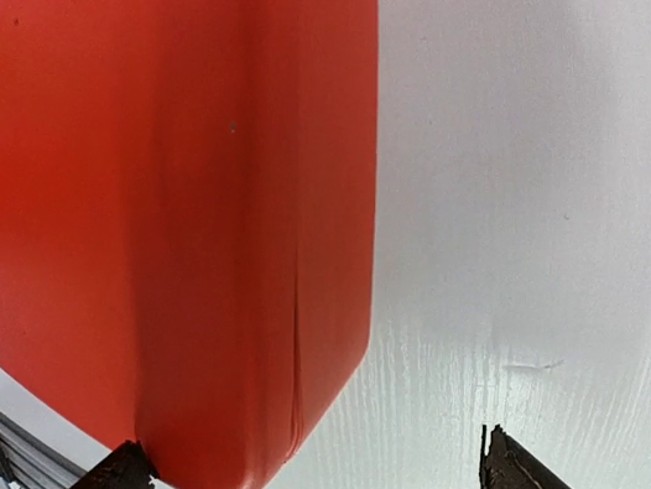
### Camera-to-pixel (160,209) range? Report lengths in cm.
around 7.3 cm

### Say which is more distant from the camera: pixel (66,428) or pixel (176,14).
pixel (66,428)

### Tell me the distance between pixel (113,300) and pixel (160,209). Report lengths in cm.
around 2.7 cm

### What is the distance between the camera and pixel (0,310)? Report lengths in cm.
around 11.8 cm

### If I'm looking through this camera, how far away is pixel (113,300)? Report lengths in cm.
around 8.4 cm

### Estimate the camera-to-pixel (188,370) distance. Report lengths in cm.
around 7.8 cm

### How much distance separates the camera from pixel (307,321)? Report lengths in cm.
around 8.8 cm

